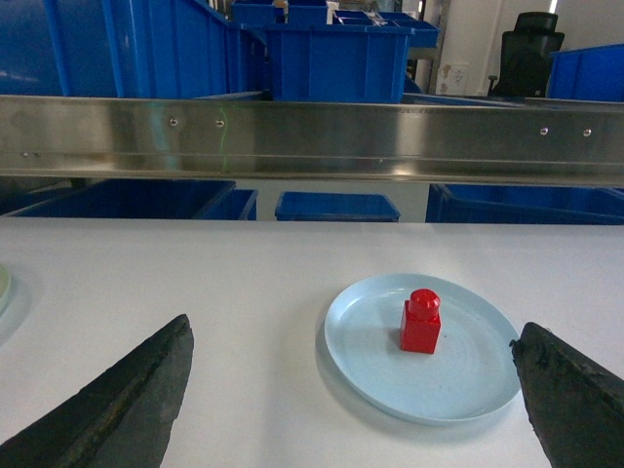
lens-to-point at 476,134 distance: 0.502 metres.
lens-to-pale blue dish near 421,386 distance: 0.331 metres.
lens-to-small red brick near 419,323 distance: 0.345 metres.
